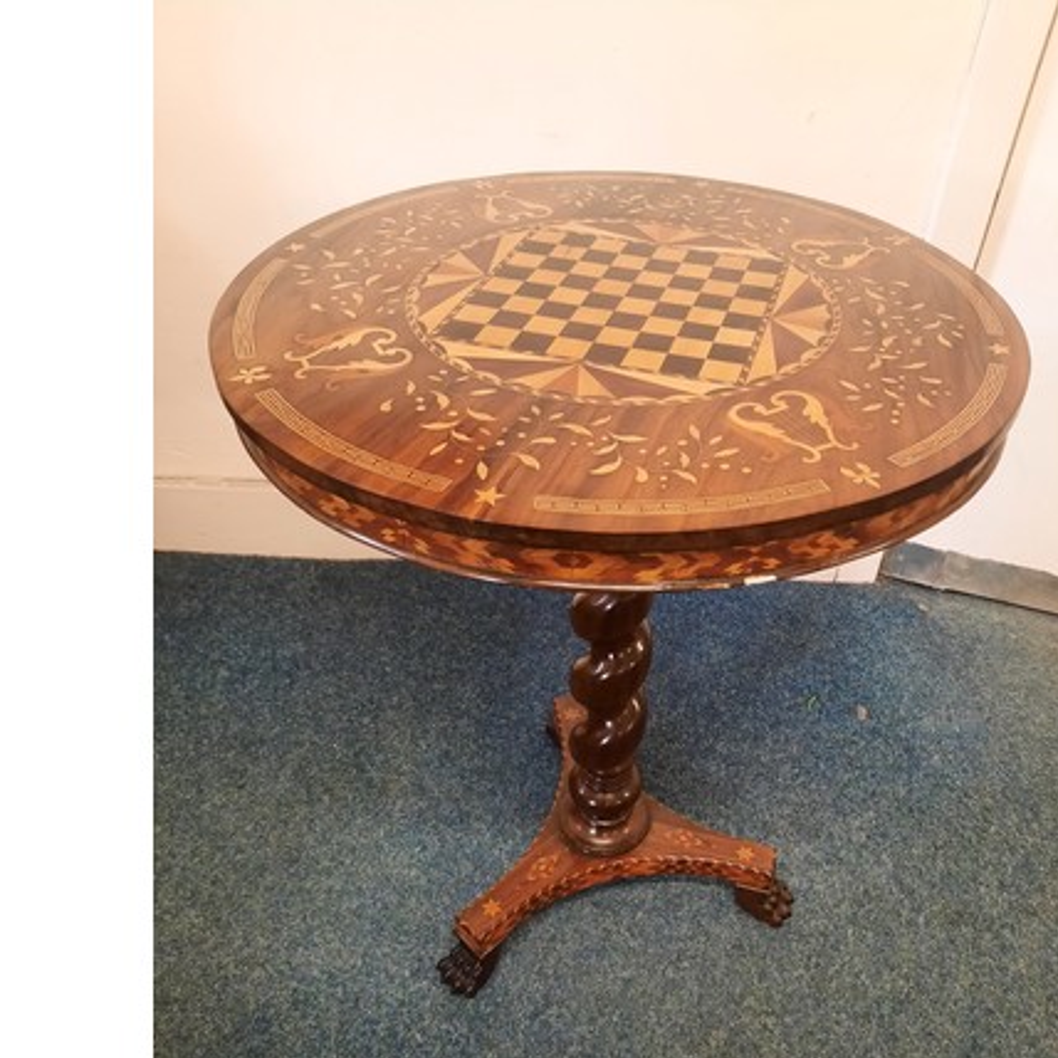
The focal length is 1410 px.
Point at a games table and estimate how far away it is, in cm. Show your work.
Pixel: (619, 433)
Edge pixels: (226, 404), (997, 456)
Size in pixels = √((997 - 226)² + (456 - 404)²) = 773 px
Real size ≈ 64.6 cm
Distance = focal length · real size / size in pixels = 1410 · 64.6 / 773 = 117.8 cm
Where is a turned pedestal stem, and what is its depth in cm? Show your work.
Pixel: (609, 725)
Edge pixels: (601, 854), (614, 594)
Size in pixels = √((614 - 601)² + (854 - 594)²) = 260 px
Real size ≈ 26.8 cm
Distance = focal length · real size / size in pixels = 1410 · 26.8 / 260 = 145.3 cm
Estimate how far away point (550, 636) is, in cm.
186.7
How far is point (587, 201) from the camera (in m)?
1.449
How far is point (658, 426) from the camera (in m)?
1.107
